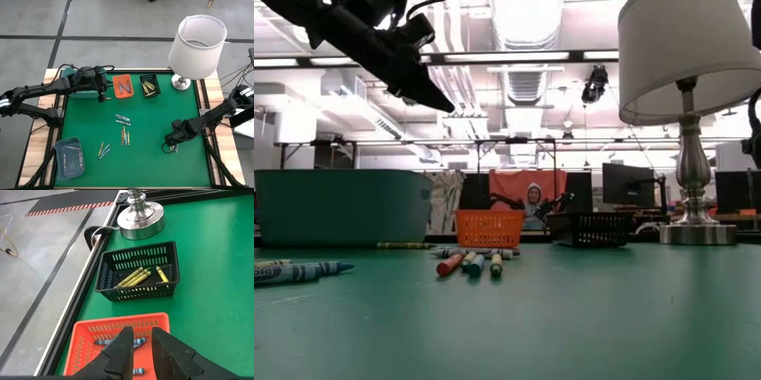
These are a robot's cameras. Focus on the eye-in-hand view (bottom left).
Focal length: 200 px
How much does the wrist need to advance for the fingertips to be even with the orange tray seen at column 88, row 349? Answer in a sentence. Moving straight along its axis, the tool tip reaches the level of the orange tray seen at column 88, row 349 after 19.3 cm.
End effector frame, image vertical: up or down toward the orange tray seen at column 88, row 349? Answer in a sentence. Per the wrist feed, pointing the jaws at the orange tray seen at column 88, row 349 needs a move down.
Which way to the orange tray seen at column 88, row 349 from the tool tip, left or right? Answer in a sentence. The lateral correction needed for the orange tray seen at column 88, row 349 is to the left.
